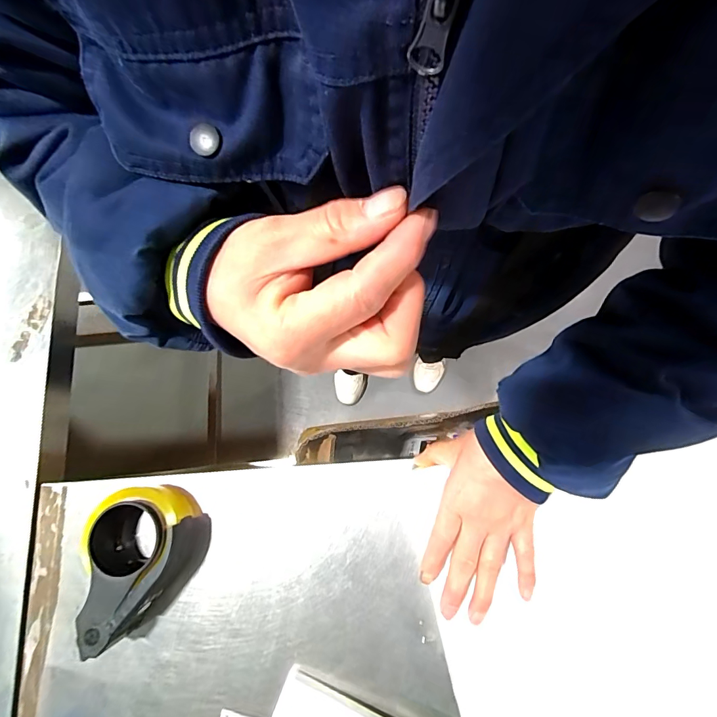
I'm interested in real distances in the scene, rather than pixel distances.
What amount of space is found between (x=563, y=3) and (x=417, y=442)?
2.955 ft

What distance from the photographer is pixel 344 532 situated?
481mm

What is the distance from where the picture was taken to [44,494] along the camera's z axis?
50.8cm

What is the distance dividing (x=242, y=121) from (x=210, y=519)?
458mm

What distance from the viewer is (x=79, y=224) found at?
0.195m

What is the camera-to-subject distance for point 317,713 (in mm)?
425

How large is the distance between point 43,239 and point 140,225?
1.851 feet

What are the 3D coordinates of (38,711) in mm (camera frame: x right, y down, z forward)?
(-362, 399, 449)

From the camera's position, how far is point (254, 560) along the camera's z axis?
47.7cm

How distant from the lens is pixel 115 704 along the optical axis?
44.8cm

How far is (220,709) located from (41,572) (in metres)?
0.270

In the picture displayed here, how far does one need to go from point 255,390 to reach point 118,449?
42.3 centimetres

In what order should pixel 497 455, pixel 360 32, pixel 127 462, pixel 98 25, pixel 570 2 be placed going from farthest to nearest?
pixel 127 462, pixel 497 455, pixel 98 25, pixel 360 32, pixel 570 2

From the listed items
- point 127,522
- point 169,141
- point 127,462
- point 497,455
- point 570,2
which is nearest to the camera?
point 570,2

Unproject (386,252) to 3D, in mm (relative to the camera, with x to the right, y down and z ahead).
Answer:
(11, -42, 157)

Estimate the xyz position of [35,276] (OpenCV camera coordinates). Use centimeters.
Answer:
(-46.8, -11.9, 57.5)

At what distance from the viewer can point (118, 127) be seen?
0.176m

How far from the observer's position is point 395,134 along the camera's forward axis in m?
0.145

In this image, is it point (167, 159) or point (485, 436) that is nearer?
point (167, 159)

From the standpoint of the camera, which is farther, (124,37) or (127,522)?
(127,522)

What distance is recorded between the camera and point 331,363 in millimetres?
183

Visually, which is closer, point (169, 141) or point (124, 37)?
point (124, 37)

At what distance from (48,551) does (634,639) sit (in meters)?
0.643
